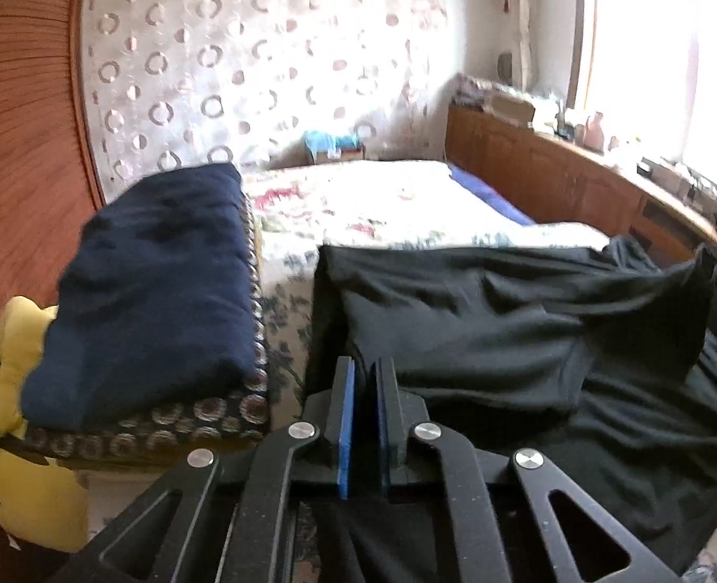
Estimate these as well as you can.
Of point (483, 111) and the black knit garment at (506, 334), the more remote from the camera is point (483, 111).
The real-world distance between the black knit garment at (506, 334) and point (483, 111) is approximately 196.1 centimeters.
A string stretched from point (288, 171) to point (350, 531) would measure 131.4 centimeters.
The camera's distance to point (278, 43) is greater than its distance to point (583, 383) by 116.6 centimeters.
The camera's distance to point (159, 235) comes out to 22.0 centimeters.
Between point (350, 531) and point (288, 171), the greater distance from the camera belongs to point (288, 171).
